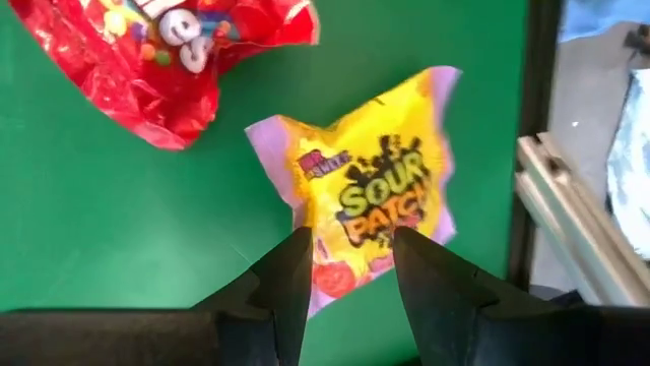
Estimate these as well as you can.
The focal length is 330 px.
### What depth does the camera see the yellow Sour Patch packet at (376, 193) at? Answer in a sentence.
The z-distance from the camera to the yellow Sour Patch packet at (376, 193) is 11.1 centimeters.

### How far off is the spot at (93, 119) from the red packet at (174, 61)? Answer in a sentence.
The red packet at (174, 61) and the spot at (93, 119) are 3.3 centimeters apart.

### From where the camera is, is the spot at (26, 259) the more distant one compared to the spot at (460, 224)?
No

